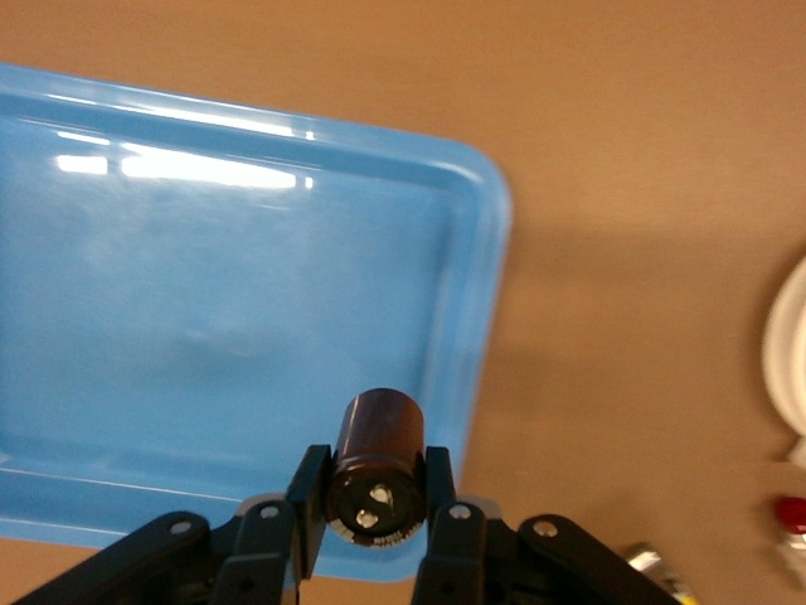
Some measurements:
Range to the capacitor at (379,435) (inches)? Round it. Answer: 6
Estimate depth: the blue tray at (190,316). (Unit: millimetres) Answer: 291
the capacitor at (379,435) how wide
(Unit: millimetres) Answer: 26
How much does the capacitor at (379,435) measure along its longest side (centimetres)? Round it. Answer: 5
